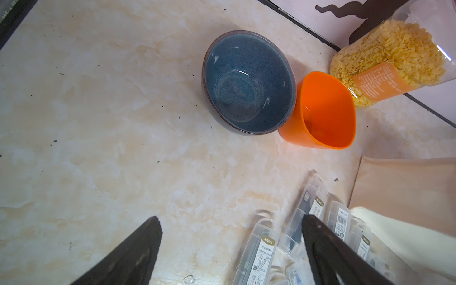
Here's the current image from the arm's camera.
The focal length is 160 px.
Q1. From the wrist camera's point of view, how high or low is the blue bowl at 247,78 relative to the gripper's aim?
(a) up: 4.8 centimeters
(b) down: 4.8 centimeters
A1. a

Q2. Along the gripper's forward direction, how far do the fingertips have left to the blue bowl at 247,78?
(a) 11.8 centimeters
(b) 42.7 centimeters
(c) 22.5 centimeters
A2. c

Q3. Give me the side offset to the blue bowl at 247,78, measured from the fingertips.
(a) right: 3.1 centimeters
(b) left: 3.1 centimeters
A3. a

